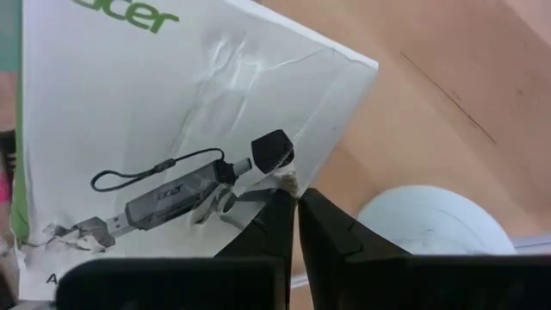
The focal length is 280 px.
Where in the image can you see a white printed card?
(172, 112)

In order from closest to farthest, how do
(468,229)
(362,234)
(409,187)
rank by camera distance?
(362,234) < (468,229) < (409,187)

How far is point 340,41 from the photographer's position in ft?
0.482

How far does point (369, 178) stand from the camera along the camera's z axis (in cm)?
14.9

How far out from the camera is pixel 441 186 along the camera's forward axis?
0.133m

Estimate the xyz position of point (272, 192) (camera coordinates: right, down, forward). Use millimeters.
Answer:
(0, 13, 97)

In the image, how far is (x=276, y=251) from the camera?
0.198 ft

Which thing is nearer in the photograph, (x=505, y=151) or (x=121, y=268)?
(x=121, y=268)

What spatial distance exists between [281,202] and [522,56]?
11.5 centimetres

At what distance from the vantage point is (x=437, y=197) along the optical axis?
0.123m

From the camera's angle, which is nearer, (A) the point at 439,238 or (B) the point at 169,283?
(B) the point at 169,283

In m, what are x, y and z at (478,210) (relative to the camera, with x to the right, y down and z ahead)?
(0.086, 0.024, 0.116)

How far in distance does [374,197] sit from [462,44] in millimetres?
82

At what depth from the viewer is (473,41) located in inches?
4.70

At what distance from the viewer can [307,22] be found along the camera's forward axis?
154mm

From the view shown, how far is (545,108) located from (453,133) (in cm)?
3.2

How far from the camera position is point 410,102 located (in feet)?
0.441
